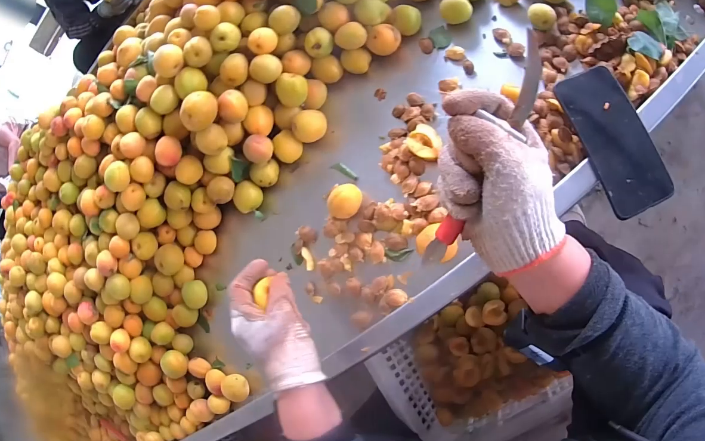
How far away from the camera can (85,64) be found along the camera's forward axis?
825mm

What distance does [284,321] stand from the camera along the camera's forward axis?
0.312 meters

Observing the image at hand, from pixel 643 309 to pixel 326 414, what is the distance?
0.971 feet

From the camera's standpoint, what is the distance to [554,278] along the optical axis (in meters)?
0.223

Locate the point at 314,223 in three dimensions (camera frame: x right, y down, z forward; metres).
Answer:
(-0.055, 0.004, 0.539)

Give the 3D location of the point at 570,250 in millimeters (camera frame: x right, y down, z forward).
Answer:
(151, 21, 222)

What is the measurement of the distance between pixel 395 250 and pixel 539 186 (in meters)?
0.245

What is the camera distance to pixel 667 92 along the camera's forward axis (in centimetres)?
28.4

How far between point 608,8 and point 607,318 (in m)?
0.390

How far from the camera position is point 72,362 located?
553 mm

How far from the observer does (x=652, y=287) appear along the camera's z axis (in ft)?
1.000

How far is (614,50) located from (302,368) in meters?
0.507

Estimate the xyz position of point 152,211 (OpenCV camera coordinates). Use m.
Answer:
(-0.308, -0.013, 0.505)

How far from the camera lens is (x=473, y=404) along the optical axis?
1.946ft

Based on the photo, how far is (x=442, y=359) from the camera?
2.199 ft

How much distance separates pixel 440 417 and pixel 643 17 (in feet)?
2.447

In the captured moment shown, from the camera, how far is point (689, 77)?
0.898 ft
